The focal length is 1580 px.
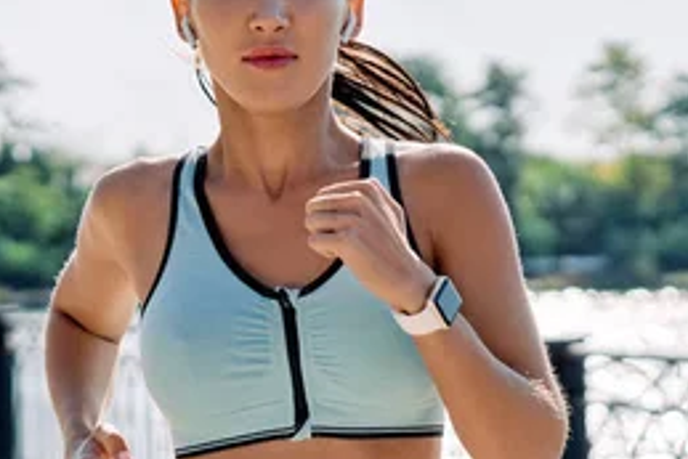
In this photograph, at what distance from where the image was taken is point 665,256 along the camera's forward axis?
75.1 metres

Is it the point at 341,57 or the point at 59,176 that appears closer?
the point at 341,57

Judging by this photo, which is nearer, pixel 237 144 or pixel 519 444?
pixel 519 444

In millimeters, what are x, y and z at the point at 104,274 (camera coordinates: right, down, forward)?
(-300, 57, 2012)

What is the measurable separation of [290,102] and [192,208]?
177mm

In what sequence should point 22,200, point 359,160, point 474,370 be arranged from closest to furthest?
point 474,370 < point 359,160 < point 22,200

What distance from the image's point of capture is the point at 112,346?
208cm

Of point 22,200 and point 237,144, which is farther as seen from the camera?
point 22,200

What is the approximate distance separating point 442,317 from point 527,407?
0.45 ft

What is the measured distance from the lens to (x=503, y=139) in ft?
255

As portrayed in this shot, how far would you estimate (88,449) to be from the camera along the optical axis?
1.77 metres

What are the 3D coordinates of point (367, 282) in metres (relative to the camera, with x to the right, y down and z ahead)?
(0.02, 0.05, 1.47)

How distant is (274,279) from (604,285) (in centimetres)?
7480

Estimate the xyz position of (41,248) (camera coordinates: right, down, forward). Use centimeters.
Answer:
(-1214, 77, 6459)

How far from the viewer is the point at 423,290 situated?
148cm

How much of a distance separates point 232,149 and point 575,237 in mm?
75218

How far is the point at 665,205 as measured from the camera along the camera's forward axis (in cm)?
7787

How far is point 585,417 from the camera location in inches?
191

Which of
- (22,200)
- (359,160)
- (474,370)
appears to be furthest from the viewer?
(22,200)

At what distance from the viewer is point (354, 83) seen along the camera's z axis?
6.88 ft

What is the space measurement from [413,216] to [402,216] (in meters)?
0.13

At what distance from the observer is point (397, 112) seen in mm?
2084

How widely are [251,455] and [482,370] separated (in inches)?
12.6
